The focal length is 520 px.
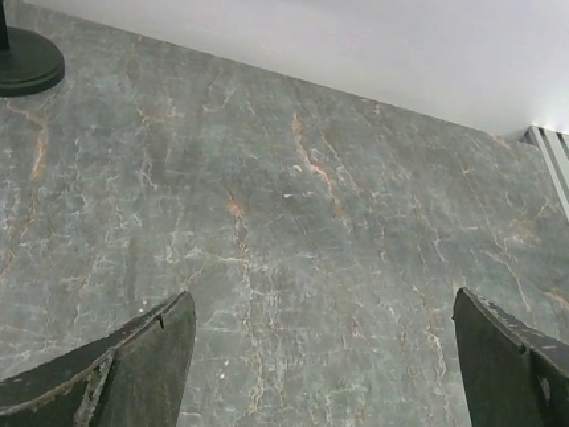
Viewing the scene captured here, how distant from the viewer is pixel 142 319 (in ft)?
0.400

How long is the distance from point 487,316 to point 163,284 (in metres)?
0.320

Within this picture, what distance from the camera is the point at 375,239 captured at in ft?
1.597

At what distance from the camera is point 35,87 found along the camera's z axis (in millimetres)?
538

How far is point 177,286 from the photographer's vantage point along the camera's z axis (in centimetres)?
40.3

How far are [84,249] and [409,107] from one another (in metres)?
0.490

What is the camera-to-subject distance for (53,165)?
1.547 ft

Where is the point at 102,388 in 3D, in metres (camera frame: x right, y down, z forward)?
(-0.031, 0.030, 0.091)

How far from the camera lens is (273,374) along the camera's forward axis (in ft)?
1.192

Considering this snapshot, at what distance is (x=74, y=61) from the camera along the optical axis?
59.5cm

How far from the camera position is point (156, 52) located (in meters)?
0.649

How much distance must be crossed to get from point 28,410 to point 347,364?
1.083 feet

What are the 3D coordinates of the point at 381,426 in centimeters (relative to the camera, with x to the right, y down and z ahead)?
(6.7, 14.8, 34.9)

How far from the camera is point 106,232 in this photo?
0.429 metres

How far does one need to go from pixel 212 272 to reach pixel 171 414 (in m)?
0.292

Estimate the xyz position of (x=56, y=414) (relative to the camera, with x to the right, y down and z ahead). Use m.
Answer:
(-0.033, 0.029, 0.076)

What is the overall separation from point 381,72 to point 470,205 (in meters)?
0.242

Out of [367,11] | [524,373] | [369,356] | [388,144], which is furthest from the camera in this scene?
[367,11]

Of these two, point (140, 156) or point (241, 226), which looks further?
point (140, 156)

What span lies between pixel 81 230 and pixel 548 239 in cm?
46.5

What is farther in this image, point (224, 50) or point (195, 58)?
point (224, 50)

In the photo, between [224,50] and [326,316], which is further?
[224,50]

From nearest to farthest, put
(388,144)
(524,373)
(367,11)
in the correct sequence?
(524,373)
(388,144)
(367,11)
